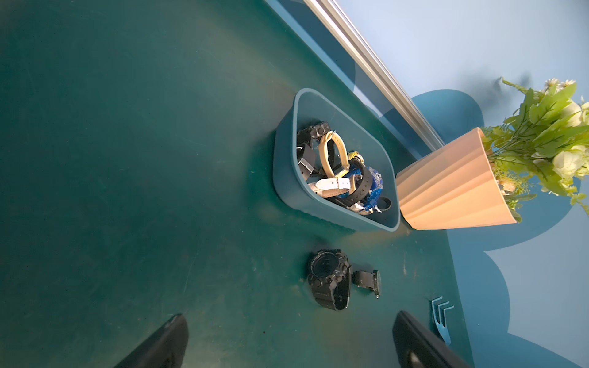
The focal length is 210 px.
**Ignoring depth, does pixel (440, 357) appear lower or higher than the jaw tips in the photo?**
Lower.

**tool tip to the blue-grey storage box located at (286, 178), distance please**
16.7 cm.

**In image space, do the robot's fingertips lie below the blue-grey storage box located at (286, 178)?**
Yes.

